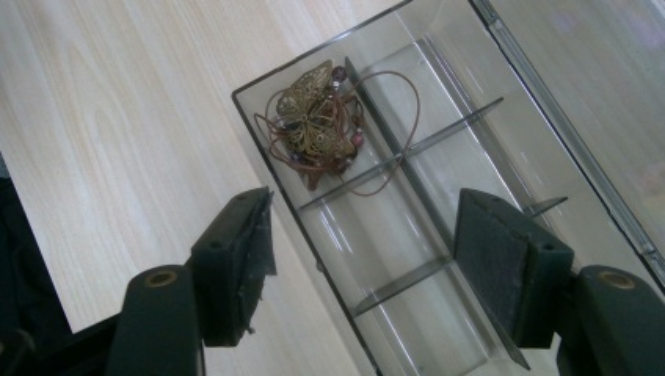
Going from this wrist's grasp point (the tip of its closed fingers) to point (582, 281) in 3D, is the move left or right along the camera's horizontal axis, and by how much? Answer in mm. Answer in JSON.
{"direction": "right", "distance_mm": 38}

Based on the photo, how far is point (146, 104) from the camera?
0.210m

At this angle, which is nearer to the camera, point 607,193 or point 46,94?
point 607,193

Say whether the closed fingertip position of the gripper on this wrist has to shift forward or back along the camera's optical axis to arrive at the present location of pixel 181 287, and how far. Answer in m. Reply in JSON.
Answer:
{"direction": "back", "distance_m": 0.049}

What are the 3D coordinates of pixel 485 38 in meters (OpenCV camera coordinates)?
(0.092, -0.090, 0.202)

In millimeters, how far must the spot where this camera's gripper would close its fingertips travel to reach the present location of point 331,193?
81

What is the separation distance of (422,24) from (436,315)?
171 millimetres

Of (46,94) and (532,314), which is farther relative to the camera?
(46,94)

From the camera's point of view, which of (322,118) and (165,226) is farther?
(165,226)

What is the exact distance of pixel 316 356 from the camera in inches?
7.39

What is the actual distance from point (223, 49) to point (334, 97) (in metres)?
0.089

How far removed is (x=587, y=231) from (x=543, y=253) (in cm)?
15.7

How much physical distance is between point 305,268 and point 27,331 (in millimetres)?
260

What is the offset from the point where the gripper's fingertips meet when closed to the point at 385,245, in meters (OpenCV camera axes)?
(0.021, 0.023, 0.079)

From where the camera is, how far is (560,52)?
0.198 m

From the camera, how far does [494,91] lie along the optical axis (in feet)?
0.651

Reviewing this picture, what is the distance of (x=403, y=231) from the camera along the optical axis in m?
0.192

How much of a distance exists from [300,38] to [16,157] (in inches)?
7.54

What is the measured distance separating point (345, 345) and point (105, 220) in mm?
159

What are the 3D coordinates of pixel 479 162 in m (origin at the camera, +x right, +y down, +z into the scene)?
(0.084, -0.015, 0.193)

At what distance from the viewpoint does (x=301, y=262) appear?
194 millimetres

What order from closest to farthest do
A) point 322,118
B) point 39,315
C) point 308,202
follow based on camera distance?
point 322,118, point 308,202, point 39,315

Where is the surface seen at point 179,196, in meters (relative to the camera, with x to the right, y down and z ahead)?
(-0.090, 0.005, 0.202)

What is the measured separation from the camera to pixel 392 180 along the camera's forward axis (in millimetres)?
194

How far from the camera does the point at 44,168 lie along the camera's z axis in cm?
20.9

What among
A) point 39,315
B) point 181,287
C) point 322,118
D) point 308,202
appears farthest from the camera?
point 39,315

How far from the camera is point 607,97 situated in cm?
19.3
